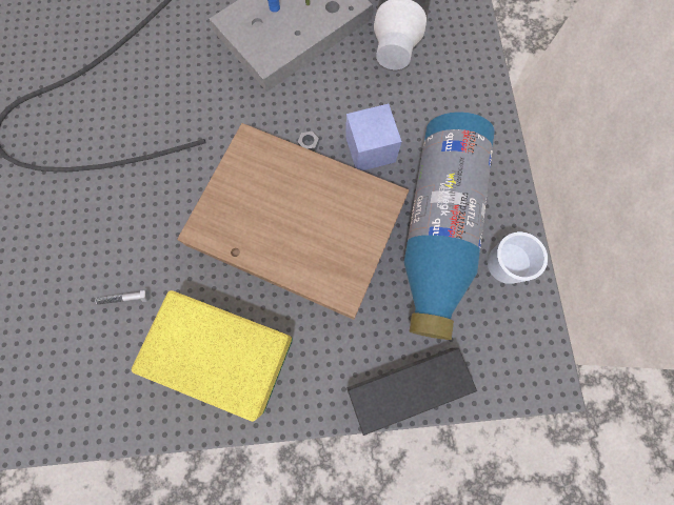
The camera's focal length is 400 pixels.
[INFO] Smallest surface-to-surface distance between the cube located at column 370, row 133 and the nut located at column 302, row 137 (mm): 24 millimeters
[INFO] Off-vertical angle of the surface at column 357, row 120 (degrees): 90 deg
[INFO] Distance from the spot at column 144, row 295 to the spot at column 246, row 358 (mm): 103 millimeters
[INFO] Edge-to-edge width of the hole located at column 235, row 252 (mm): 7 millimeters
